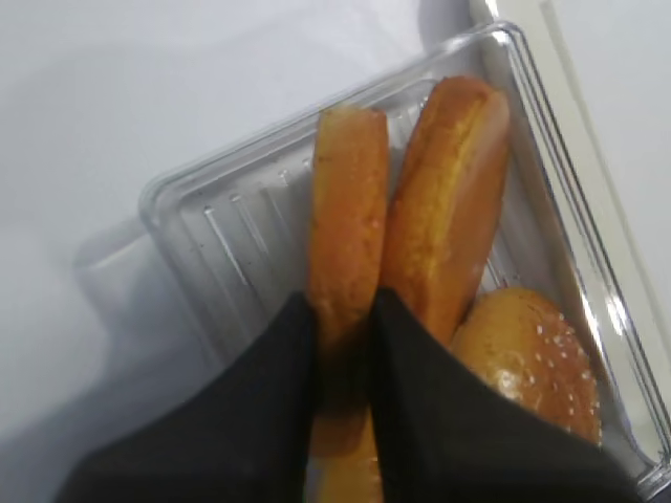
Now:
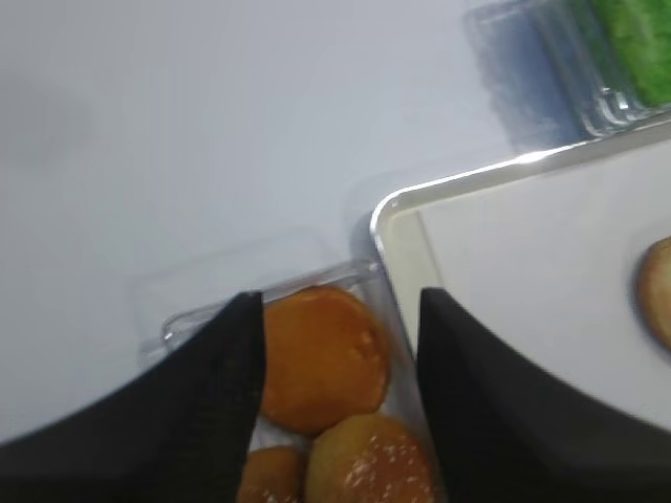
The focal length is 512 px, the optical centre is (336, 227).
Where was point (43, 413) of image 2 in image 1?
out of view
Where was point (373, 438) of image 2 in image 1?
[540, 329]
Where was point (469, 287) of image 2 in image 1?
[597, 86]
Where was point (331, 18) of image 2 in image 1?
out of view
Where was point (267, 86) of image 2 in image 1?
out of view
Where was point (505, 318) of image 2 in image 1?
[643, 127]
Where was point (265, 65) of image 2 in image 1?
out of view
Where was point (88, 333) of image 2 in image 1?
out of view
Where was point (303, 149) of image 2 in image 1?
out of view
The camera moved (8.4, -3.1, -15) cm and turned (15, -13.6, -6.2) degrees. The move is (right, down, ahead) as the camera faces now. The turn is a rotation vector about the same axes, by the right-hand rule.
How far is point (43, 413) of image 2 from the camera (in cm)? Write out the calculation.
Match in image 1: out of view, so can't triangulate
Estimated depth ≈ 34.3 cm
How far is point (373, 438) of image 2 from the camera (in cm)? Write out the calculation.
Match in image 1: (540, 329)
Lens distortion: small
Without the rotation = (540, 329) rotated by (-15, 13.6, 6.2) degrees = (708, 544)
Disparity in x = 708 - 373 = 335 px
Pixels from centre = 708 - 336 = 372 px
Depth = (focal length × move right - pixels from centre × move ahead) / disparity = (512 × 8.4 - 372 × (-15)) / 335 = (4300.8 - (-5580)) / 335 = 9880.8 / 335 = 29.5 cm
